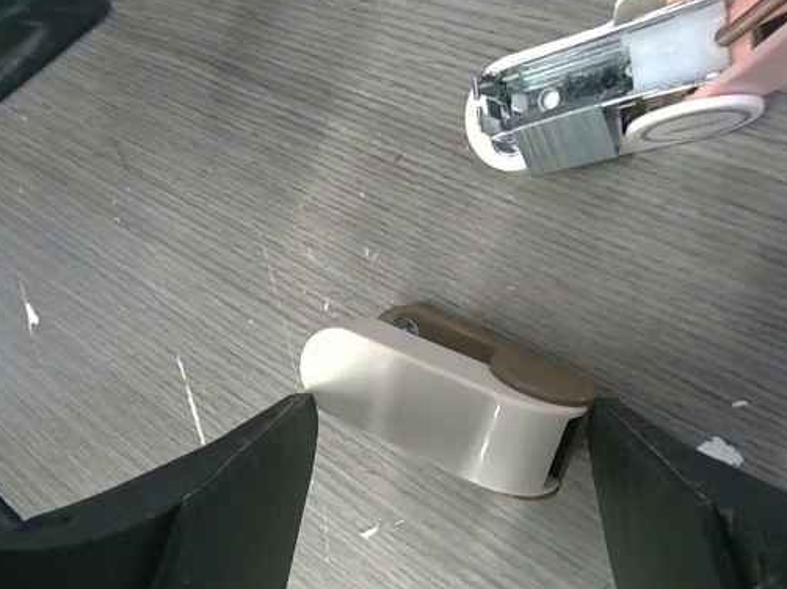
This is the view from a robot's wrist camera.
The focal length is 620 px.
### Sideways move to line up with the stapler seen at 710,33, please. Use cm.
4.9 to the right

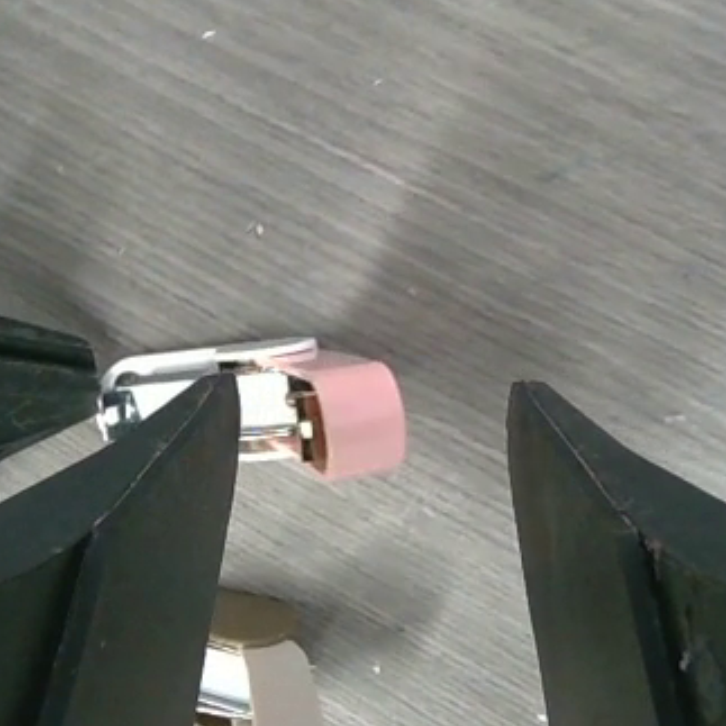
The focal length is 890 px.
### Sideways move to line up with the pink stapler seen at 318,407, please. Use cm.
1.0 to the left

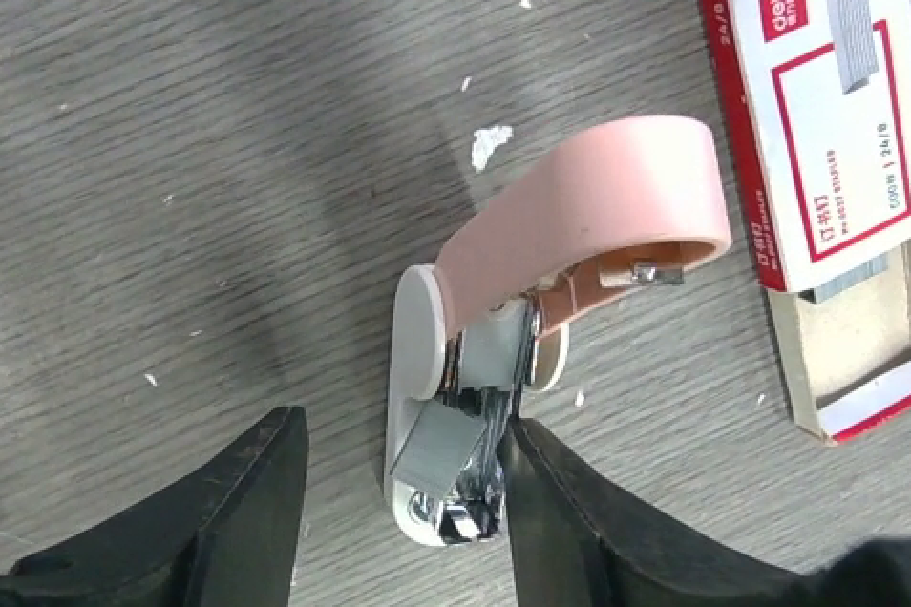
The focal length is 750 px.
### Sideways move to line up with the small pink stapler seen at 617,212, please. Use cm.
2.6 to the right

